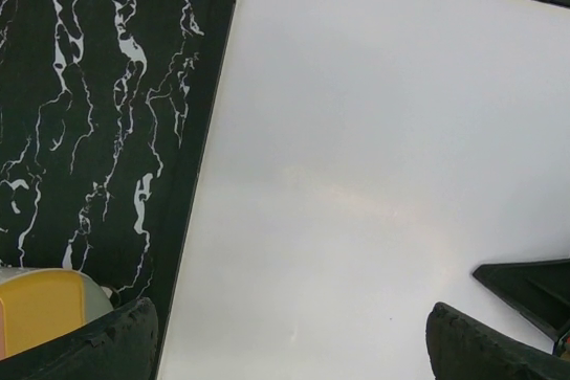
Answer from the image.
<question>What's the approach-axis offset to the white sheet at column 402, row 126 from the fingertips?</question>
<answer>0.240 m</answer>
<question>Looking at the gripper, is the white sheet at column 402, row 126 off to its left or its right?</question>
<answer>Right</answer>
